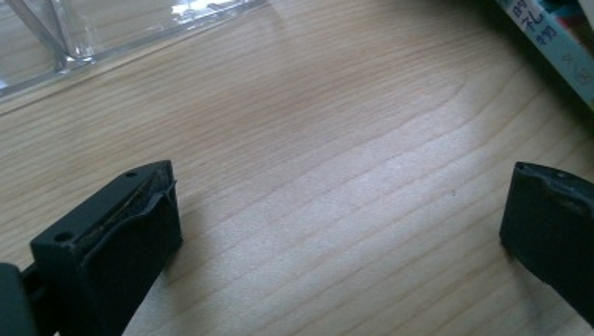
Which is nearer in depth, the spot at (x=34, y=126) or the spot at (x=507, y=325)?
spot at (x=507, y=325)
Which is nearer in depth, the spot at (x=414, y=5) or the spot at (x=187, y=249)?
spot at (x=187, y=249)
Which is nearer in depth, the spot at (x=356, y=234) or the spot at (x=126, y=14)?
spot at (x=356, y=234)
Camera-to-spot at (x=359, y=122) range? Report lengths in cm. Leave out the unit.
11.0
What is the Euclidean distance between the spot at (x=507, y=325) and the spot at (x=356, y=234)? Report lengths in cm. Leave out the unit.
4.3
